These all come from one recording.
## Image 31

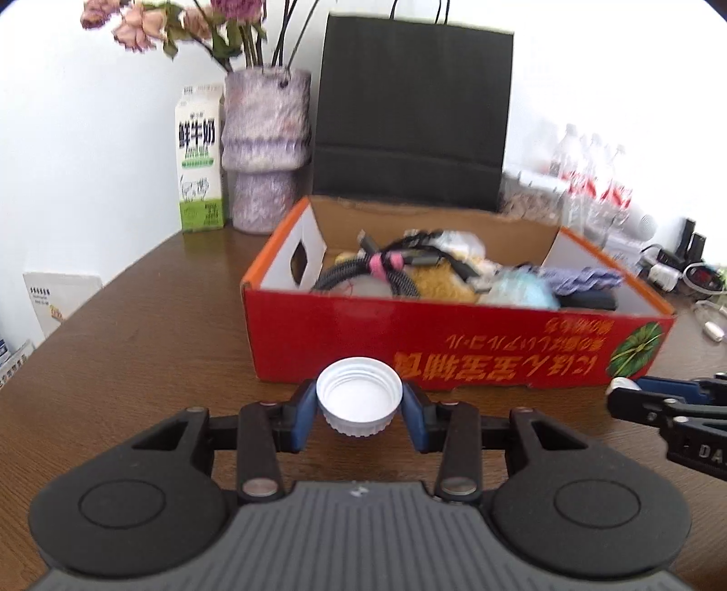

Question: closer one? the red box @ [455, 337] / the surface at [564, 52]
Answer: red box @ [455, 337]

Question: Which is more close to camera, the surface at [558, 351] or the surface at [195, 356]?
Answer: surface at [558, 351]

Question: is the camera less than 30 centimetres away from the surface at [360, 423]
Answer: yep

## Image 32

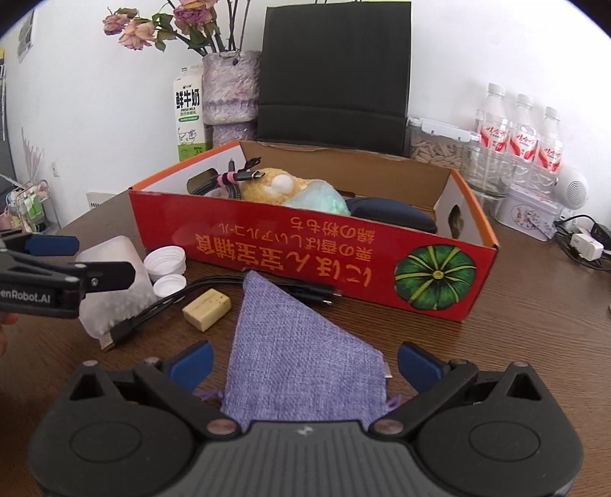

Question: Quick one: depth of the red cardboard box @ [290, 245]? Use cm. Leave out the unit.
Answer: 21

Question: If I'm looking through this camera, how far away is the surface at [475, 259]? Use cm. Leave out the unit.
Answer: 17

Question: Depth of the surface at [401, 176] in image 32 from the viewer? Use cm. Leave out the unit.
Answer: 36

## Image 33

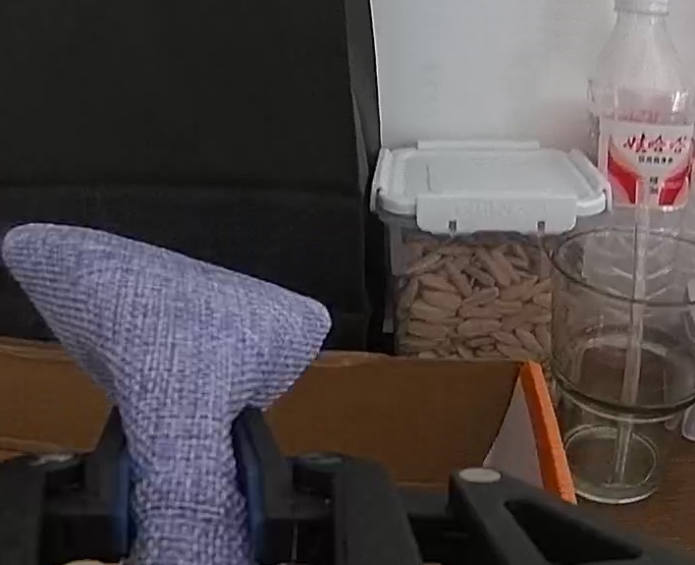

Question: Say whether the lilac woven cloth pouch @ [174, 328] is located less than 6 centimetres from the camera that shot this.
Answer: nope

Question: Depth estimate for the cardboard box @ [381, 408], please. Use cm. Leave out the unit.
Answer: 32

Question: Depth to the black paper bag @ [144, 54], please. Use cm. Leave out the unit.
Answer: 34

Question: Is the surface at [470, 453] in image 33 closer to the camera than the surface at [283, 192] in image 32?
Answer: nope

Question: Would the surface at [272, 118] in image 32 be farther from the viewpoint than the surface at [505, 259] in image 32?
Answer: yep

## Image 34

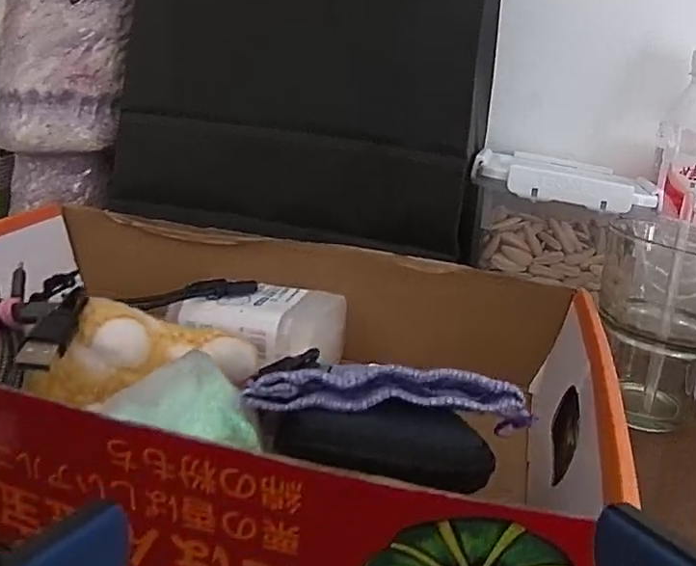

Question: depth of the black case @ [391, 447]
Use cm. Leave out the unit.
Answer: 21

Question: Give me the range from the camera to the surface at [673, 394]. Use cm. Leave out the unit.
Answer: 36

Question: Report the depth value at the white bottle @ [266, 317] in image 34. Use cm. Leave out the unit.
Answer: 36

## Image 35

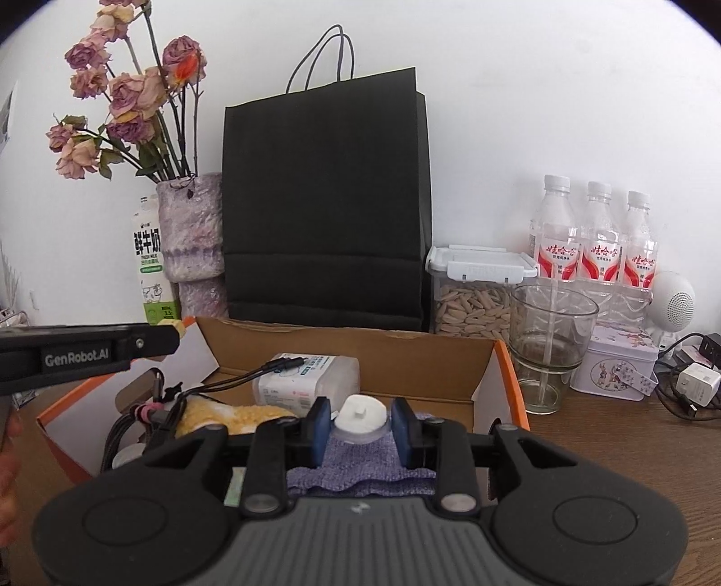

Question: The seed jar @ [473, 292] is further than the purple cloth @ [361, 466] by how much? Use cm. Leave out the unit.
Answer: 18

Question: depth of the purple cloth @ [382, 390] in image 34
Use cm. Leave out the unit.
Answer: 22

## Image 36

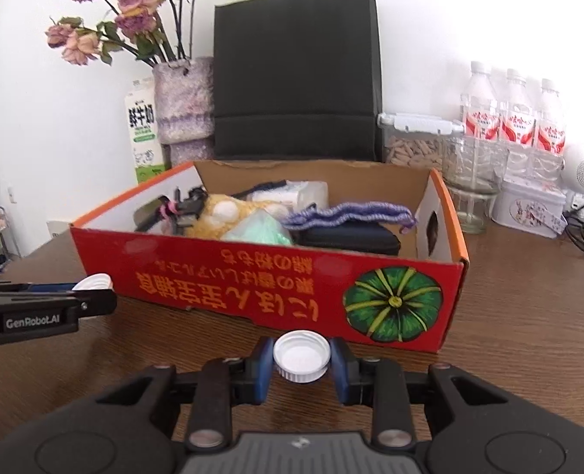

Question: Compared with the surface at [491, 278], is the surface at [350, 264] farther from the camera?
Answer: nope

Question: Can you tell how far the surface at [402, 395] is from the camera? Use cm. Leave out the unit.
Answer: 7

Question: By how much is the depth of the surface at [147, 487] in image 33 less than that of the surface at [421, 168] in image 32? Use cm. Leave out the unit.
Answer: 23

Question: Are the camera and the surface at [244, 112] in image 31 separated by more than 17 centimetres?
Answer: yep

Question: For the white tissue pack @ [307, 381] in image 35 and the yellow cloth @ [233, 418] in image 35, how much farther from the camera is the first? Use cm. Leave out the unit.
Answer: 7

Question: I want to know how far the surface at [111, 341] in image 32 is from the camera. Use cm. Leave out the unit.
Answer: 17

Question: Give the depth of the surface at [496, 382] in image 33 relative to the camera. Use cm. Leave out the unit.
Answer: 31

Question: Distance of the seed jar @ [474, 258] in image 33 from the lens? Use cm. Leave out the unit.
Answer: 35

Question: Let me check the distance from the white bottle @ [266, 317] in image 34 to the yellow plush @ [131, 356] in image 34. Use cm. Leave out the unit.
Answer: 11

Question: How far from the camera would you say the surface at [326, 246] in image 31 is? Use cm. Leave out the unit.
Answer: 40

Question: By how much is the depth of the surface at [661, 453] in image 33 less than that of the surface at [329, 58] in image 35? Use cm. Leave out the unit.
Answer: 5

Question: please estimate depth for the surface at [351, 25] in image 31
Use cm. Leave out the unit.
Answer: 33

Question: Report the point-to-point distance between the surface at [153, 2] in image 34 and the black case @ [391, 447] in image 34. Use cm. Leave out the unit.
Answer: 39

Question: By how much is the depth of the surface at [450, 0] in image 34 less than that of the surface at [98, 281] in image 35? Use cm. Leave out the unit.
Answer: 28

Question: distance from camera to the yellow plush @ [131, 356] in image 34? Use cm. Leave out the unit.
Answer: 26

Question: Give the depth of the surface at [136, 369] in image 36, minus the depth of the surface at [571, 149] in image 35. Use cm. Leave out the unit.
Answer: -14

